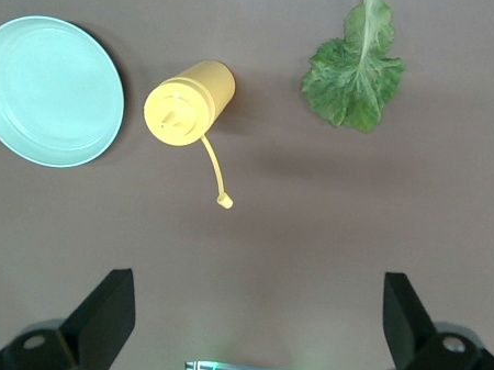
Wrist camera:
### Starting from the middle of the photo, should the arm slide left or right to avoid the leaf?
Left

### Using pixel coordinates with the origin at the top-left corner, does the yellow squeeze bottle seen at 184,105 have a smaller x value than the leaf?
Yes

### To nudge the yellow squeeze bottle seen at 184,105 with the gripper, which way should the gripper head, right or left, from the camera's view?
Left

